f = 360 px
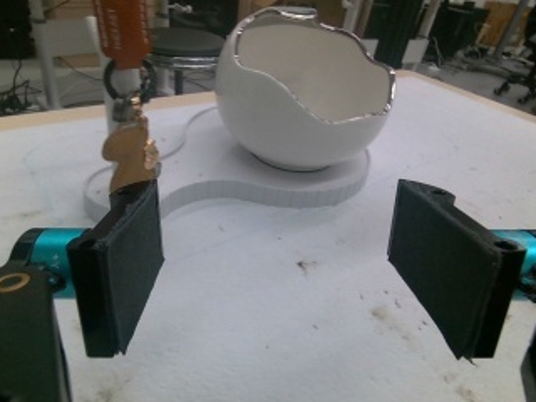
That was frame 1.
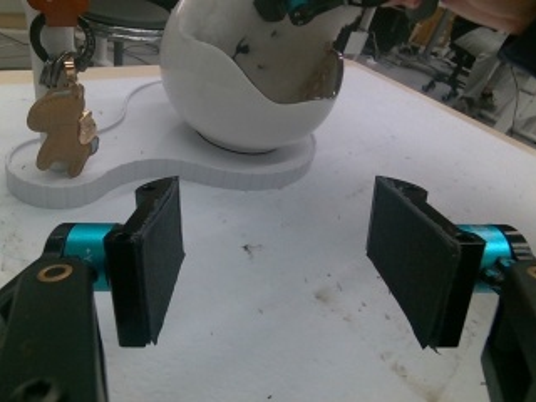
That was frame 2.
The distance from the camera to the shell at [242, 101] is 23.0 cm.
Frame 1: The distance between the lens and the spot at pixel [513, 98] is 308.6 cm.
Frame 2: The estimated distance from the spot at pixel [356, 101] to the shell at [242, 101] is 31.7 cm.
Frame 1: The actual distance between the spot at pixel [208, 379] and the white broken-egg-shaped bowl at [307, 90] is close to 26.0 cm.
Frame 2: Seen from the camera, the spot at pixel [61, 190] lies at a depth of 20.1 cm.
